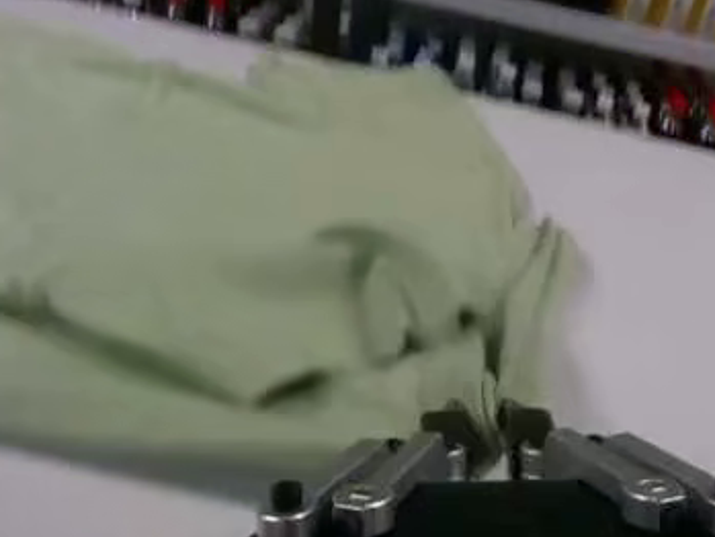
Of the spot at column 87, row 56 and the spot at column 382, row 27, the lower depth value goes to the spot at column 87, row 56.
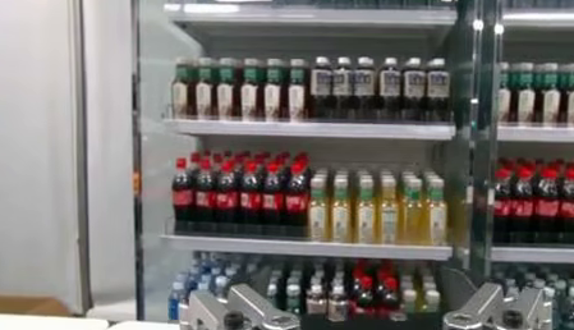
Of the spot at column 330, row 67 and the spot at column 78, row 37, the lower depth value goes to the spot at column 330, row 67.
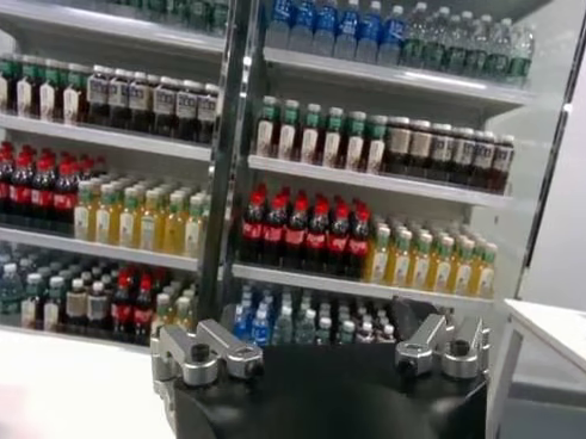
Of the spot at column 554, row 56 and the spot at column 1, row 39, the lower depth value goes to the spot at column 554, row 56.
